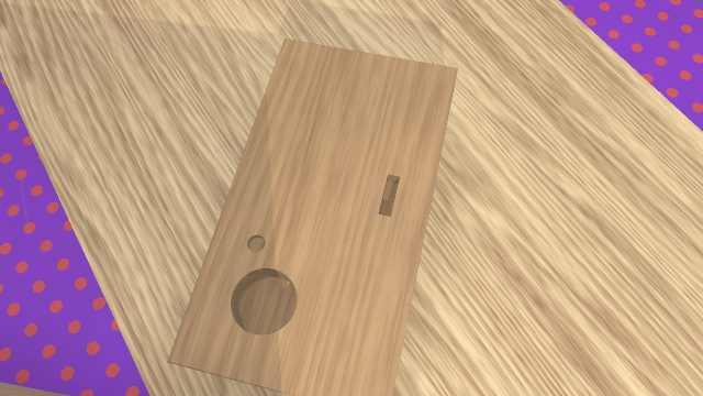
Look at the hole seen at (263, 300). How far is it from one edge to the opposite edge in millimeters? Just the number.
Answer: 30
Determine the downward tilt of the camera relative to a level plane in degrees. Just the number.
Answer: 67
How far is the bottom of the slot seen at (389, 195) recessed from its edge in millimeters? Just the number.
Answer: 8
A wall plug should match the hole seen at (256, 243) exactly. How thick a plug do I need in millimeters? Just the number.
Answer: 8
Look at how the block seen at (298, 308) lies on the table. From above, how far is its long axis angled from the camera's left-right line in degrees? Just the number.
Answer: 76
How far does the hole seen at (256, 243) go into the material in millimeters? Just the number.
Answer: 4
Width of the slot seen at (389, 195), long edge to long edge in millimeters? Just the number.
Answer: 6
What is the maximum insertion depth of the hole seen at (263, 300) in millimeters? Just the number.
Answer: 16
